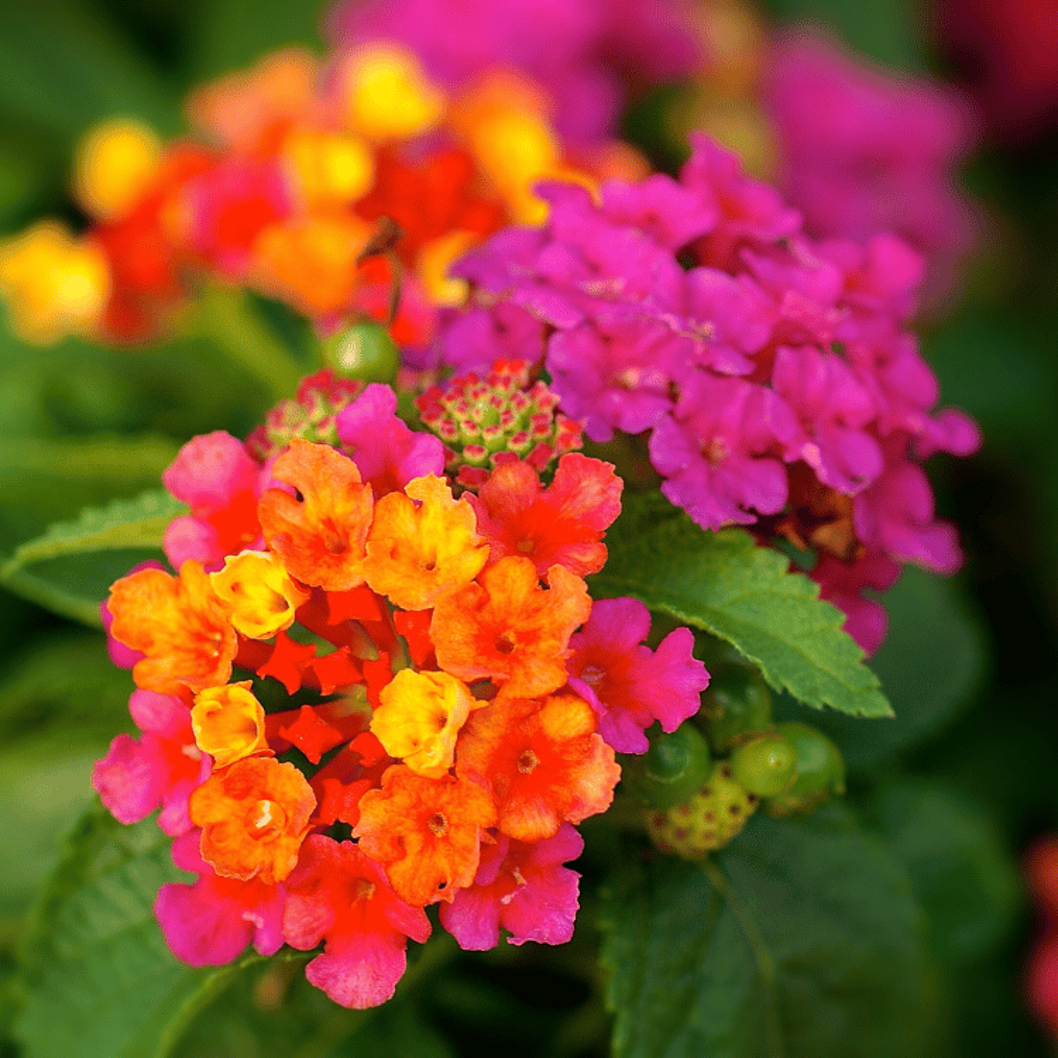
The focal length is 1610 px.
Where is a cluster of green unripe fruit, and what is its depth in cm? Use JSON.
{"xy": [731, 768], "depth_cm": 10.6}
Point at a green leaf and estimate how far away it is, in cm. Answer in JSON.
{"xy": [739, 603], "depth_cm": 9.9}
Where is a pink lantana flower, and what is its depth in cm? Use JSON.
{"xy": [349, 923], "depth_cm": 9.3}
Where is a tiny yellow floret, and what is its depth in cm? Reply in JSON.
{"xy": [422, 545], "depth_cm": 9.1}
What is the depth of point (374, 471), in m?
0.098
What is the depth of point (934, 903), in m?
0.154
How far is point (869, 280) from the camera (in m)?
0.118
